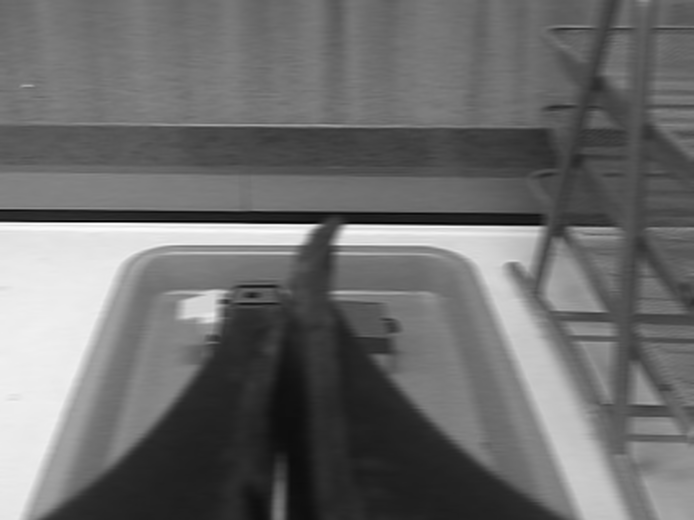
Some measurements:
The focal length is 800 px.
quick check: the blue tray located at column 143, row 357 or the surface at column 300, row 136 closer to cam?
The blue tray located at column 143, row 357.
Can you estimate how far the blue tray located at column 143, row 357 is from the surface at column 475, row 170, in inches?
13.3 in.
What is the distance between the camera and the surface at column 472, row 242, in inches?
27.8 in.
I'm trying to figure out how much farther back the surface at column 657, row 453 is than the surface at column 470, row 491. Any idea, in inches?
16.6 in.
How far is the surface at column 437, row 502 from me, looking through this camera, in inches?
2.8 in.
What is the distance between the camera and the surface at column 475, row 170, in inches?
28.2 in.
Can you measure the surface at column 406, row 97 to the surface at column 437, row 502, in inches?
28.2 in.
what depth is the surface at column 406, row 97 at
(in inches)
30.0 in.
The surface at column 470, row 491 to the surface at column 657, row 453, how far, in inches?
18.1 in.
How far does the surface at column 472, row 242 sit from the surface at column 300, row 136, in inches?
6.9 in.
